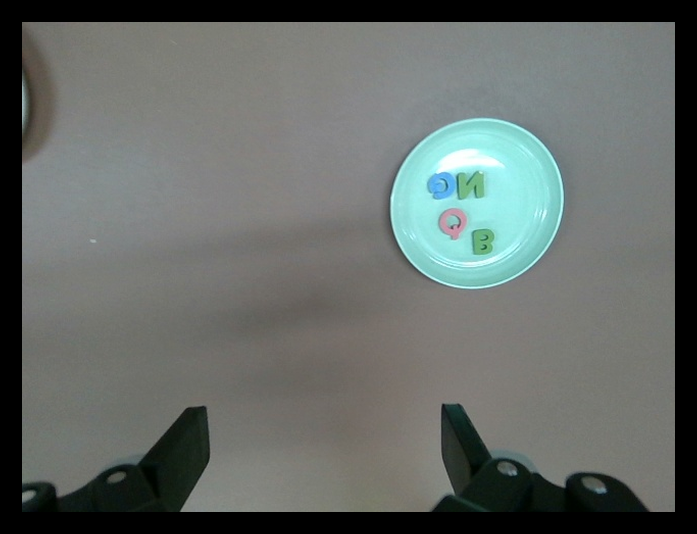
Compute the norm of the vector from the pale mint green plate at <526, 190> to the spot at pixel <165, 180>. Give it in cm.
Approx. 44.9 cm
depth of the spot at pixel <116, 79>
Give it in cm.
Approx. 47.9 cm
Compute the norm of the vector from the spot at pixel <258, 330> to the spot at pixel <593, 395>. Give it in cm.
Approx. 46.3 cm
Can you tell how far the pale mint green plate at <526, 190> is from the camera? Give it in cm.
Approx. 46.5 cm
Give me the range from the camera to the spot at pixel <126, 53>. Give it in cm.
Approx. 47.1 cm
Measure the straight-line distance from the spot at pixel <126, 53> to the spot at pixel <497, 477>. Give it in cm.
Approx. 57.4 cm
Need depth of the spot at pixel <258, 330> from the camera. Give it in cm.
Approx. 54.8 cm
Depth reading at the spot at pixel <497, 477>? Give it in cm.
Approx. 10.0 cm
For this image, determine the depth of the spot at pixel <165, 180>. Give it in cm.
Approx. 50.6 cm
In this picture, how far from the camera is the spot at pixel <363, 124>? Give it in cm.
Approx. 46.9 cm
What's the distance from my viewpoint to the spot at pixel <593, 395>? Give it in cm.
Approx. 52.6 cm
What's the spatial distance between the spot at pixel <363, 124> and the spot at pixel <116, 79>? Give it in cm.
Approx. 30.8 cm
